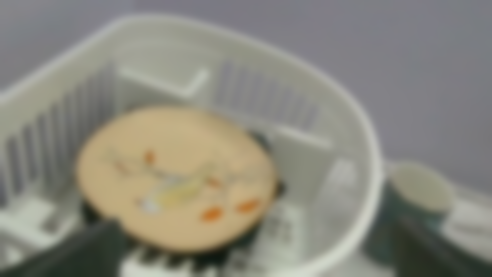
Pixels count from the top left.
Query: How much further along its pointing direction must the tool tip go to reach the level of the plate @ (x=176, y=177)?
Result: Looks like 0.244 meters.
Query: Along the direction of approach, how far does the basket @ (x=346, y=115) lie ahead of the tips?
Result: Roughly 0.326 meters ahead of the tips.
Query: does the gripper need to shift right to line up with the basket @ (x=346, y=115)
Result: yes
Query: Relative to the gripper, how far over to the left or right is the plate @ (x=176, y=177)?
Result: Probably 0.099 meters to the left.
